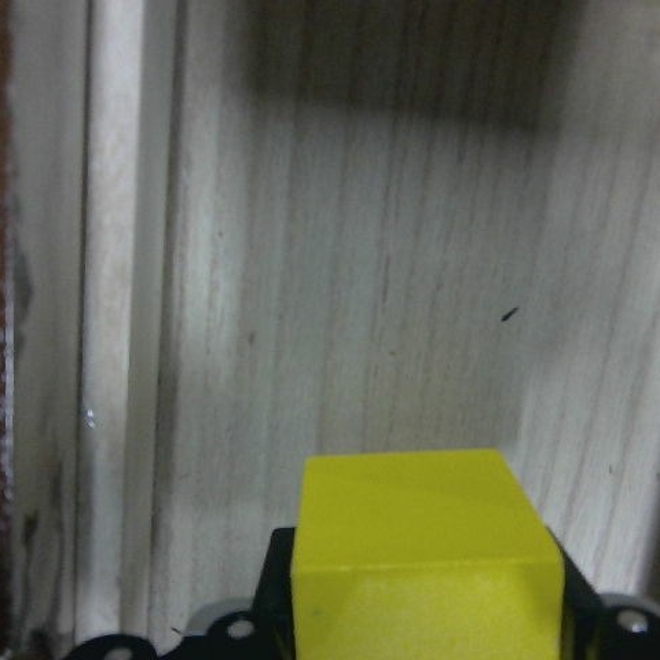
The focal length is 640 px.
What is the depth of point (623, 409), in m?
0.19
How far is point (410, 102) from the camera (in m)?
0.16
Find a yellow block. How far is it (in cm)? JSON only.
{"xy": [426, 556], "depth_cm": 12.1}
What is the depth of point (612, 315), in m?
0.18
